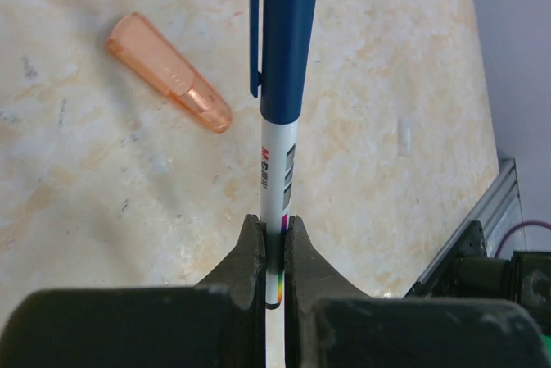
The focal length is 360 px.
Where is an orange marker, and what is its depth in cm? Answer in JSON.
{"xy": [137, 43], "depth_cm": 18.9}
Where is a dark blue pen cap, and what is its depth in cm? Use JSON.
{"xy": [287, 65], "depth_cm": 8.3}
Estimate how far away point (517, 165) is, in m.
0.66
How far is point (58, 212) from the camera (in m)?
0.18
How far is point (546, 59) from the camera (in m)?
0.56
